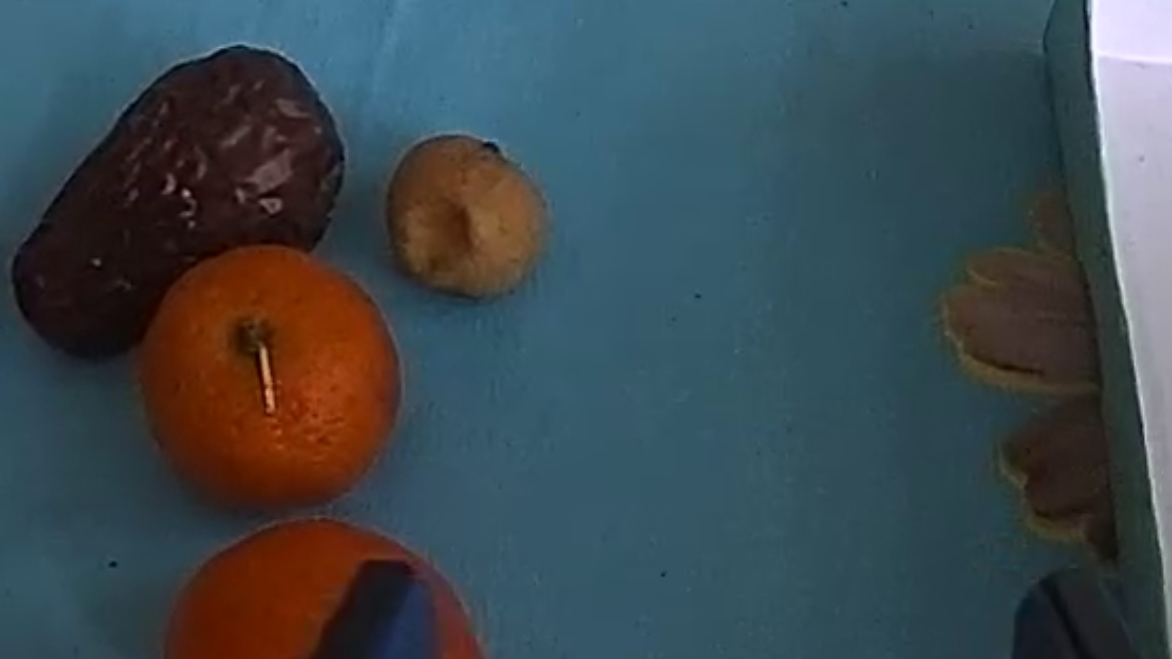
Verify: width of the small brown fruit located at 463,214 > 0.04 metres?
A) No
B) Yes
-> A
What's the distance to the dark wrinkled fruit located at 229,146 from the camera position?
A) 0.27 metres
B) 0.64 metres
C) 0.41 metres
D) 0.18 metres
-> D
